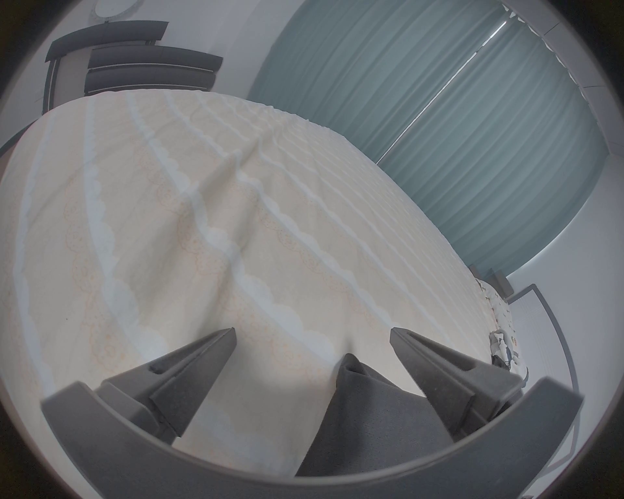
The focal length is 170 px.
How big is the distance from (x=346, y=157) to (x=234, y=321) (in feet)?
2.077

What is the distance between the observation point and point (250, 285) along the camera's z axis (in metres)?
0.111

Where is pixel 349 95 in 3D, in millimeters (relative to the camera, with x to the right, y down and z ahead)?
(323, -1296, 1095)

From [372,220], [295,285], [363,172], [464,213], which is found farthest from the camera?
[464,213]

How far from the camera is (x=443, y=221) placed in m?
1.232

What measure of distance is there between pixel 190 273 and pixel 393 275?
0.239 meters

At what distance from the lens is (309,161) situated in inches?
12.21

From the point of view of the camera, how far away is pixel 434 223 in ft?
4.185

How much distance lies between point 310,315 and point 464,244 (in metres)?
1.775

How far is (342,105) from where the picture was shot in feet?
3.810

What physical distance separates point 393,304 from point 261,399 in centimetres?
17.3

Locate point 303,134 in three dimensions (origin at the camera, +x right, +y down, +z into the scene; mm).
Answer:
(-24, -348, 447)

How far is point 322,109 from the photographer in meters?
1.249

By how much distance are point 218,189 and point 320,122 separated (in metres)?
1.631

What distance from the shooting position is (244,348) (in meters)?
0.086

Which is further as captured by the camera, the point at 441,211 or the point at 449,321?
the point at 441,211

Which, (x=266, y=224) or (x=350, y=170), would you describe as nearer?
(x=266, y=224)

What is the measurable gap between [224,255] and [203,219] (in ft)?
0.113

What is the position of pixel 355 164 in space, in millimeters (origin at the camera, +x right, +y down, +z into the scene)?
(161, -310, 567)

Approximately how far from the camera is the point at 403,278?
241mm

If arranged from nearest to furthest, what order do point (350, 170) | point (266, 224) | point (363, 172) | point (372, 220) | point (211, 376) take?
point (211, 376), point (266, 224), point (372, 220), point (350, 170), point (363, 172)

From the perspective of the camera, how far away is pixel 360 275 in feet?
0.606
